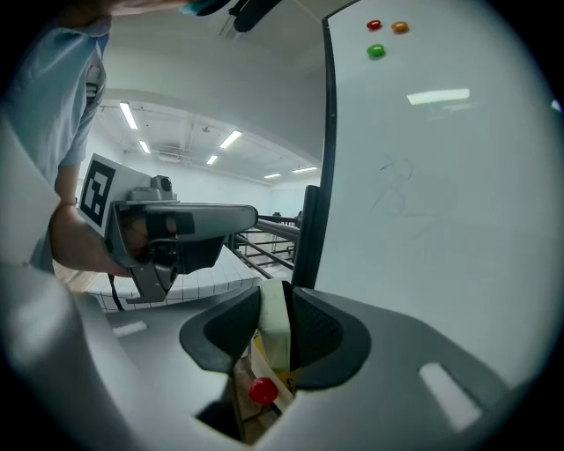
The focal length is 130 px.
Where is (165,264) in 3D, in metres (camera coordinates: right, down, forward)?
(-0.129, 0.045, 0.118)

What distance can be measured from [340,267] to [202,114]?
1.958 meters

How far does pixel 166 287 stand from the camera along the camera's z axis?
4.55 inches

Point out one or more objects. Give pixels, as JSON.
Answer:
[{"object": "cream eraser", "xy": [273, 328]}, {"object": "red marker cap", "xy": [262, 389]}]

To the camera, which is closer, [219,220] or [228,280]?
[219,220]

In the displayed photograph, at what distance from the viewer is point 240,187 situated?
5.200 meters

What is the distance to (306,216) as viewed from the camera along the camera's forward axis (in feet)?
0.621

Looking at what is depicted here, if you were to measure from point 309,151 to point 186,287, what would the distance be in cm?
242.8

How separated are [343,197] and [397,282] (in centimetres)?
11.4

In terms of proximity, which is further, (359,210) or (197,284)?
(197,284)

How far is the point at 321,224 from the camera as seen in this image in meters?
0.181

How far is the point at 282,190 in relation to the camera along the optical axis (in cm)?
533.8

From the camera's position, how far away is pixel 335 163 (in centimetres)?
16.4

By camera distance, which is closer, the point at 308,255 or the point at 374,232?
the point at 374,232

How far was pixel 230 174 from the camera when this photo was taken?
5162mm

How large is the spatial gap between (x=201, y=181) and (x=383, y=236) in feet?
19.719

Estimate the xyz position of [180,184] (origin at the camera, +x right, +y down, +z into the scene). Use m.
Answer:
(-4.059, -1.617, 4.498)

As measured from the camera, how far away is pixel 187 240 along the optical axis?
4.06 inches
